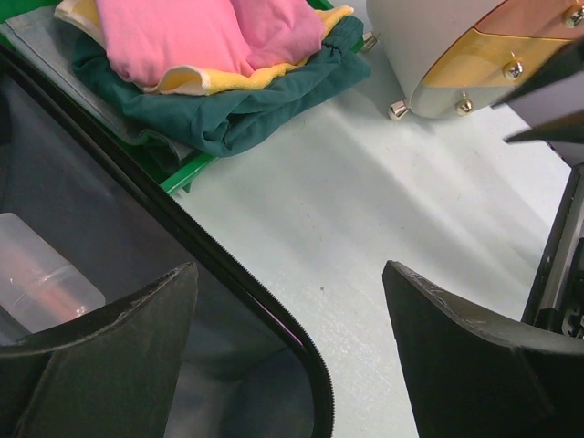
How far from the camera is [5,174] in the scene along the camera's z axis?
0.915 ft

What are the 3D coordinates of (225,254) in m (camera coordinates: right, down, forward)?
(-0.047, 0.022, 0.244)

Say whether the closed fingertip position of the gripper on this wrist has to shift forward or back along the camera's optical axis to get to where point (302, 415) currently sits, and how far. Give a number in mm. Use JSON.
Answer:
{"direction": "forward", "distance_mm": 97}

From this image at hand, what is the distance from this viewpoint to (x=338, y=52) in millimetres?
375

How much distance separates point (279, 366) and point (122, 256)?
0.144 metres

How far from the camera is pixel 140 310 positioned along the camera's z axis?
95 mm

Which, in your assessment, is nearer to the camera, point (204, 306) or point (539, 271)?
point (204, 306)

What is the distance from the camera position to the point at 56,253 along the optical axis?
0.274m

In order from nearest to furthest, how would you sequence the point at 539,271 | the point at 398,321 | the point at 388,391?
1. the point at 398,321
2. the point at 388,391
3. the point at 539,271

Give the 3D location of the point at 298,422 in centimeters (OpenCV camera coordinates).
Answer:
(0.2, 13.9, 24.6)

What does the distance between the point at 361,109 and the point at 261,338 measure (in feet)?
1.200

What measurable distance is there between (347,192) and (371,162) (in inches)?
2.52

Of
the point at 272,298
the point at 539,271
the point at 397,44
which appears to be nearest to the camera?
the point at 272,298

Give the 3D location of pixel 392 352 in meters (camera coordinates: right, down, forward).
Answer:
(0.108, 0.145, 0.394)

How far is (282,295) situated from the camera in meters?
0.371

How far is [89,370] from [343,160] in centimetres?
42.0

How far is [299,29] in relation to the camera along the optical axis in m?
0.355

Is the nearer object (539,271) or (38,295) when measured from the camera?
(38,295)

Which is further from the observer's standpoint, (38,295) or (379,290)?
(379,290)

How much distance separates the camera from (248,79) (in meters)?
0.316

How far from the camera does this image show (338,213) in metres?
0.431

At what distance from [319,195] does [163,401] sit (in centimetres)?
33.9

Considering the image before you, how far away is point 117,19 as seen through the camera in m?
0.300

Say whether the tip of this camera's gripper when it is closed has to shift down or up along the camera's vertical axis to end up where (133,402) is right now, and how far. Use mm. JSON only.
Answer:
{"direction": "down", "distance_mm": 28}

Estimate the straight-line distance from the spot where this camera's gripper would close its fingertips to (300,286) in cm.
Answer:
23.8

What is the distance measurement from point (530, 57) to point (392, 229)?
261 millimetres

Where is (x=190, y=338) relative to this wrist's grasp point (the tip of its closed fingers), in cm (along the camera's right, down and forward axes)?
(-8.1, 7.4, 13.1)
